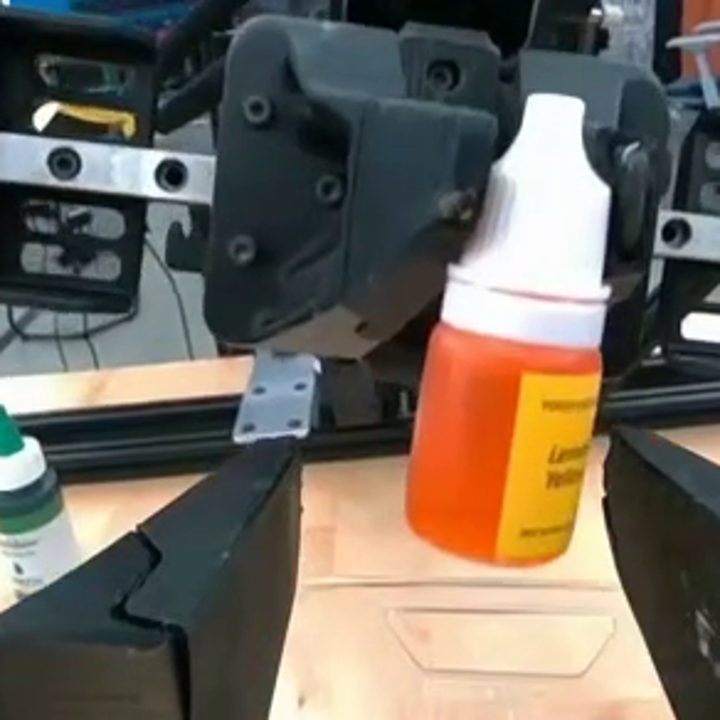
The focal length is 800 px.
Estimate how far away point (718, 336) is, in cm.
16.3
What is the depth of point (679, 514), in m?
0.08
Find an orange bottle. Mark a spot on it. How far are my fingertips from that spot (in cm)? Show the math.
Where the fingertips would meet: at (445, 450), depth ≈ 11.0 cm
Orange bottle: at (509, 380), depth ≈ 7.5 cm
Forward = object depth − fingertip depth = 7.5 − 11.0 = -3.5 cm
Right of the fingertips ≈ 0.3 cm
Down from the fingertips ≈ -1.2 cm
Total distance = √(forward² + right² + down²) = √((-3.5)² + 0.3² + (-1.2)²) = 3.7 cm
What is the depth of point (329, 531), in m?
0.44
